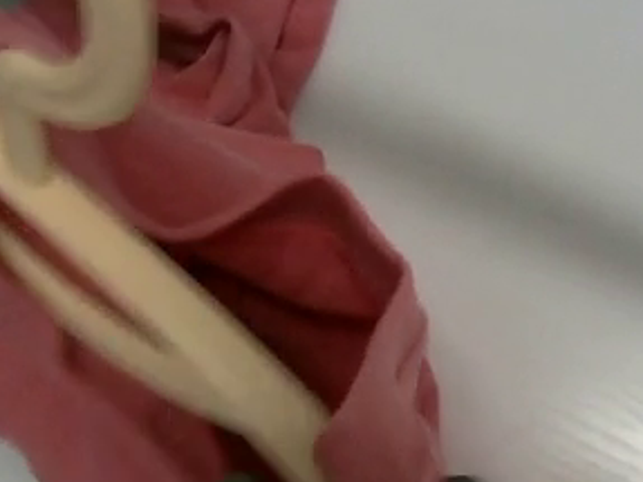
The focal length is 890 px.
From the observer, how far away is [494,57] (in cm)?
39.1

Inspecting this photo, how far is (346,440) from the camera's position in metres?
0.129

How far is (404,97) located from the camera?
0.398 metres

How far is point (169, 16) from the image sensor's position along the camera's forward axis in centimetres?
40.8

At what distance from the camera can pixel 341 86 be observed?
40.9cm

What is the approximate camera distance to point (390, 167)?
390 millimetres

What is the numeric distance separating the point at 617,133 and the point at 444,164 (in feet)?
0.236

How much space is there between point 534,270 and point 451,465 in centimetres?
8.6

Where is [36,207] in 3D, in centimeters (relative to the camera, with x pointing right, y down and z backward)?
(-4.6, -0.5, -14.8)

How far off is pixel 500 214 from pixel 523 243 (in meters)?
0.016

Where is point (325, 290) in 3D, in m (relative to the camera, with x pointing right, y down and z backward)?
(0.001, 0.011, -0.194)

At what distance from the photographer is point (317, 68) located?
415mm

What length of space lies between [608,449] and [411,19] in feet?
0.678

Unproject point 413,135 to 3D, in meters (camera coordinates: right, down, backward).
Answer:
(0.040, -0.045, -0.392)

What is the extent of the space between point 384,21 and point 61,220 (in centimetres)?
29.0

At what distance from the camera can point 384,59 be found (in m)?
0.406

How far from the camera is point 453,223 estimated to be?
1.229 feet
